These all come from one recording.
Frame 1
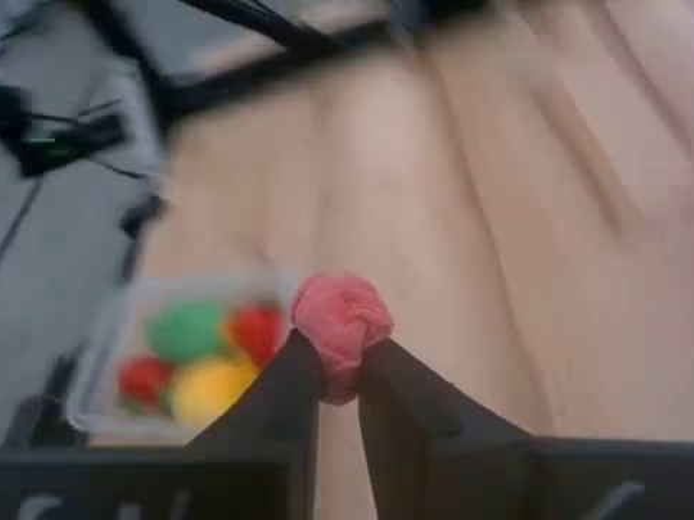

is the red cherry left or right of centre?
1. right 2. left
2.
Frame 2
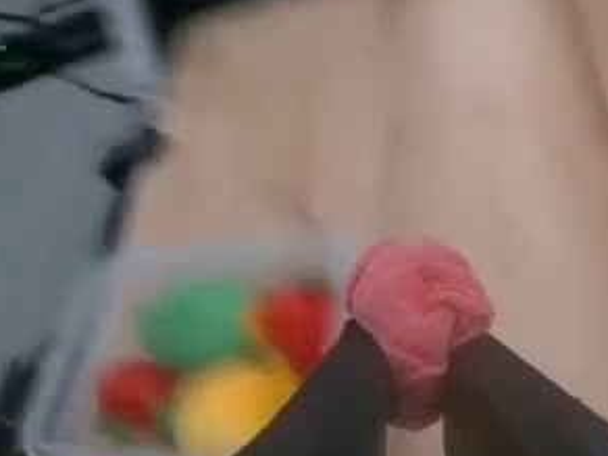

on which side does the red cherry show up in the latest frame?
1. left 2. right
1.
